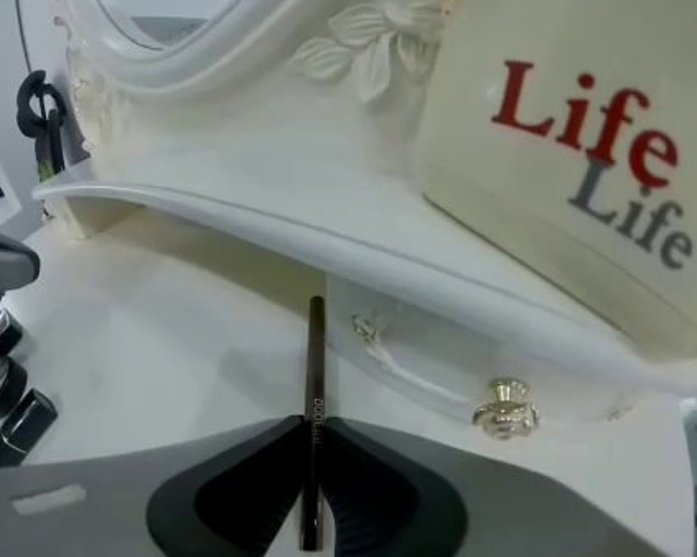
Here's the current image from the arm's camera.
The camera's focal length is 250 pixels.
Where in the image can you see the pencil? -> (x=313, y=351)
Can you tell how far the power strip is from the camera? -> no power strip in view
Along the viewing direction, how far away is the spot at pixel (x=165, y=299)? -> 16.7 centimeters
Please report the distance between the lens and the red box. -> red box not visible
